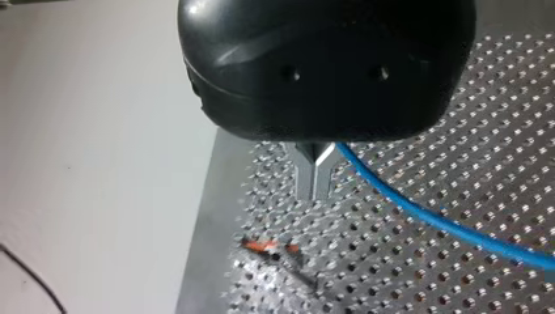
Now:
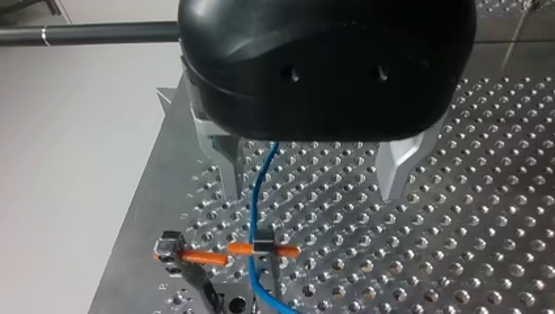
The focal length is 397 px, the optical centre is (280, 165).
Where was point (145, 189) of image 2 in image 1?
[219, 144]
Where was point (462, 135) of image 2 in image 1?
[473, 97]
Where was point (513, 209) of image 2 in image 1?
[499, 167]
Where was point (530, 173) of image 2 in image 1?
[523, 134]
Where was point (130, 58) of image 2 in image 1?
out of view
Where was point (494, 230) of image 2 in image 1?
[478, 184]
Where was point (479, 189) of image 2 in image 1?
[476, 148]
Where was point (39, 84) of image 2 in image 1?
out of view
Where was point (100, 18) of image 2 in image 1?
out of view
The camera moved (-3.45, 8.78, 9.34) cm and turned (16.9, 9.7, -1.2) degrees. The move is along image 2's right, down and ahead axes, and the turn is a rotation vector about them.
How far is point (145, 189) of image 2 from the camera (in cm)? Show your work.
In image 1: (219, 144)
Lens distortion: small
Without the rotation = (219, 144) rotated by (-16.9, -9.7, 1.2) degrees = (144, 263)
Parallax in y = 263 − 189 = 74 px
Pixels from centre = 263 − 165 = 98 px
Depth = (focal length × move down − pixels from centre × move ahead) ÷ parallax = (397 × 8.78 − 98 × 9.34) ÷ 74 = (3485.66 − 915.32) ÷ 74 = 2570.34 ÷ 74 = 34.7 cm
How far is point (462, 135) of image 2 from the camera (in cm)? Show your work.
In image 1: (473, 97)
Lens distortion: small
Without the rotation = (473, 97) rotated by (-16.9, -9.7, 1.2) degrees = (395, 219)
Parallax in y = 219 − 135 = 84 px
Pixels from centre = 219 − 165 = 54 px
Depth = (focal length × move down − pixels from centre × move ahead) ÷ parallax = (397 × 8.78 − 54 × 9.34) ÷ 84 = (3485.66 − 504.36) ÷ 84 = 2981.3 ÷ 84 = 35.5 cm
